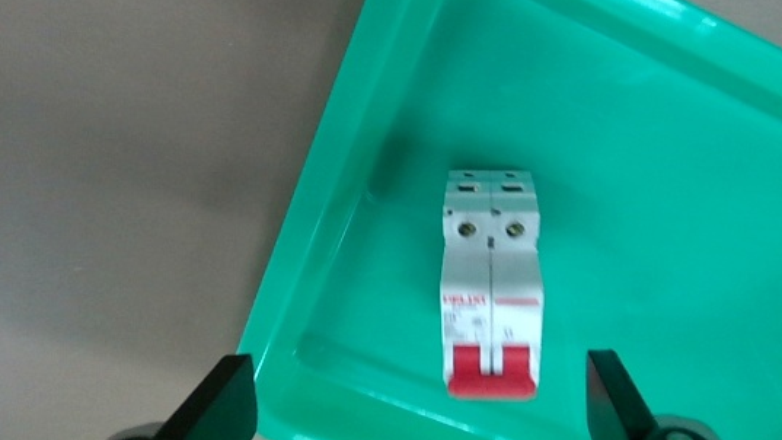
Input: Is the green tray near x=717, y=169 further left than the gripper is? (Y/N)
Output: N
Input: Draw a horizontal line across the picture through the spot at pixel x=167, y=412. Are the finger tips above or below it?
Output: above
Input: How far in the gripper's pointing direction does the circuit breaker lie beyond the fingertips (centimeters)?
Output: 2.9
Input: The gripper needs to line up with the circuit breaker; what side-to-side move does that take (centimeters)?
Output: right: 2.2
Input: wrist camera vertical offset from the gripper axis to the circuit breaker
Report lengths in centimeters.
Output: up: 1.4
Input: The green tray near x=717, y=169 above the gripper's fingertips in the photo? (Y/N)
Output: Y
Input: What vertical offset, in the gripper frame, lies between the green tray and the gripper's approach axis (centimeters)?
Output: up: 4.5
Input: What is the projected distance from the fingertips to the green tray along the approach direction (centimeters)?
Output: 7.9
